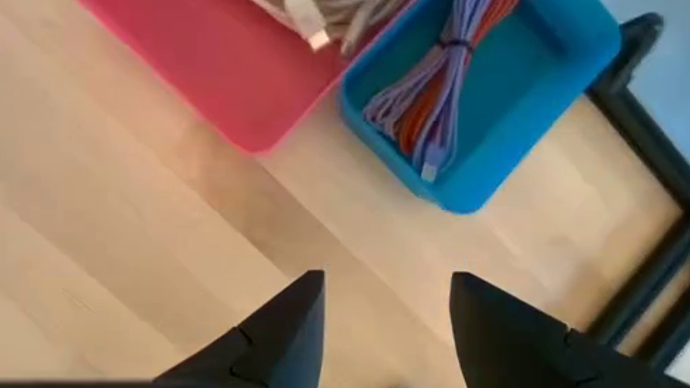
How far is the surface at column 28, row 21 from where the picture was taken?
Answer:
0.310 m.
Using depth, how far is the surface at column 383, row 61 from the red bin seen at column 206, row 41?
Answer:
0.132 m.
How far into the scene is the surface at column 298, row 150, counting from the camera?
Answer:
0.346 m.
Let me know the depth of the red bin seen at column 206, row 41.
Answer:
0.332 m.
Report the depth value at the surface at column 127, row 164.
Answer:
0.322 m.
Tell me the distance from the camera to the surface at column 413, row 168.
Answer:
0.337 m.
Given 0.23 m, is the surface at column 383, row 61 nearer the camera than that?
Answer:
Nope.
